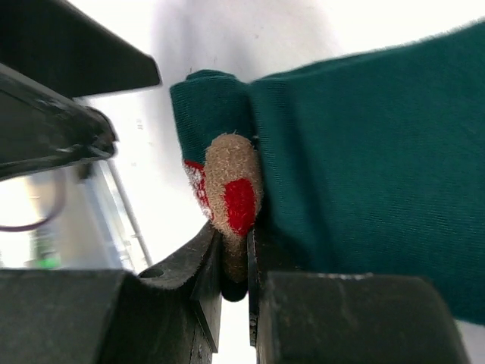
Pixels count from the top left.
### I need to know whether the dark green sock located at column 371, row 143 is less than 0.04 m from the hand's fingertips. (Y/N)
N

